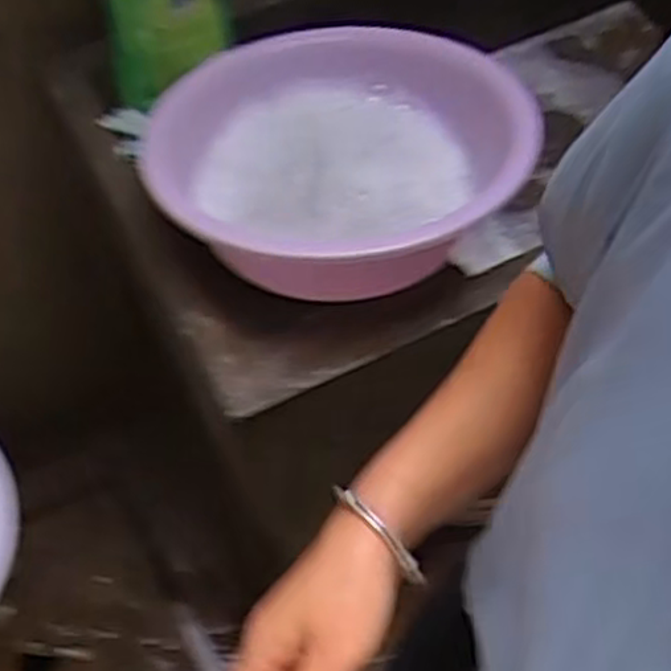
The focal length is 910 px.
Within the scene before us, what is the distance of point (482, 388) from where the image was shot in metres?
0.46

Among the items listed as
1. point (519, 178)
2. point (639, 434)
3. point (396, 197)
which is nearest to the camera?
point (639, 434)

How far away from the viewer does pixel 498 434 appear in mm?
465

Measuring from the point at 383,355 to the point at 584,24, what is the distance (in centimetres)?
72.2

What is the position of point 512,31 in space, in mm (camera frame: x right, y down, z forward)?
(234, -402, 1276)

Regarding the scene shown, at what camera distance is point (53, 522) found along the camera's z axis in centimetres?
148.2

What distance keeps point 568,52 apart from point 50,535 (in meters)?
1.08

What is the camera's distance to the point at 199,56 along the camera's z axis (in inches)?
37.30

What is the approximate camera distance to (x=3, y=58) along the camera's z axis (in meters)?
1.00

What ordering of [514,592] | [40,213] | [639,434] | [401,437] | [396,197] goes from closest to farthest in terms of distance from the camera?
1. [639,434]
2. [514,592]
3. [401,437]
4. [396,197]
5. [40,213]

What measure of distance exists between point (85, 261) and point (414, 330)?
1.878 feet

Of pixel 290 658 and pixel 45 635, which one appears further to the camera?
pixel 45 635

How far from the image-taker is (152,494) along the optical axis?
162.3cm

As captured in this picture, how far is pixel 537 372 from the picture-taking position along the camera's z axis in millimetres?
467

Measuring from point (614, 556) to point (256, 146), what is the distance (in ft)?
2.23

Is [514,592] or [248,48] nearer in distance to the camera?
[514,592]

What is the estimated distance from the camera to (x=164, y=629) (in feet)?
5.13

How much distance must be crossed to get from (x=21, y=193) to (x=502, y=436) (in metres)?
0.87

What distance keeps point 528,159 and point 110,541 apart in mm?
1033

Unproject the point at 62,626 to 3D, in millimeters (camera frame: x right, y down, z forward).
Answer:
(-468, 500, 1496)

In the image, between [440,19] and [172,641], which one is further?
[172,641]

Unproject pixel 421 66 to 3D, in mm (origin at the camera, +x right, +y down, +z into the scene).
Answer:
(82, -258, 919)

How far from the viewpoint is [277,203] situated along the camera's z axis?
2.929 feet
